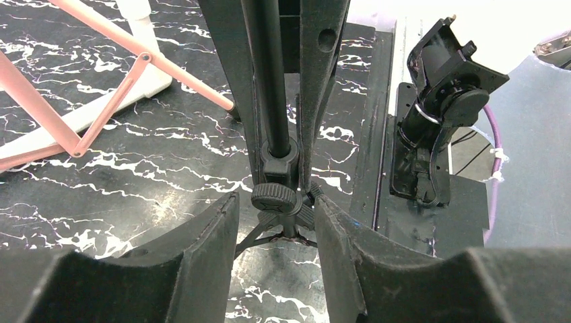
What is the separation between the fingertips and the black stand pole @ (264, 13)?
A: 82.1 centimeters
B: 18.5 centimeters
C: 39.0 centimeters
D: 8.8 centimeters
D
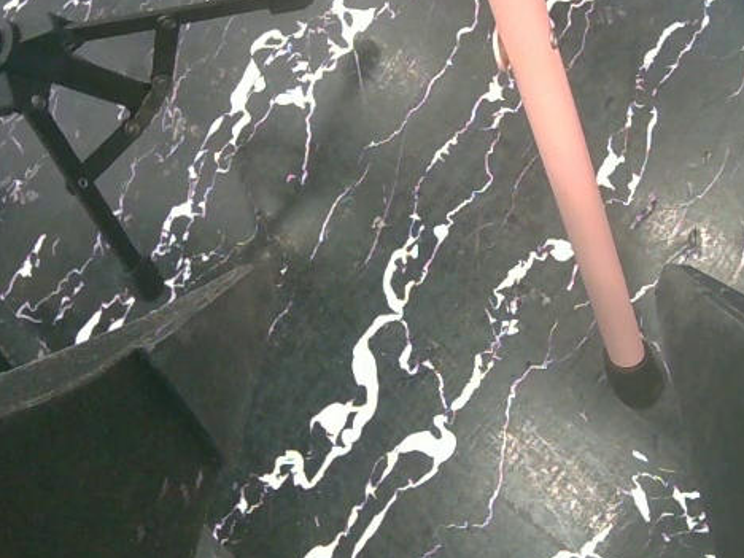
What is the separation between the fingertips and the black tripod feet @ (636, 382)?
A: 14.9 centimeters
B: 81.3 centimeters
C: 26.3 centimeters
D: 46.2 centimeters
A
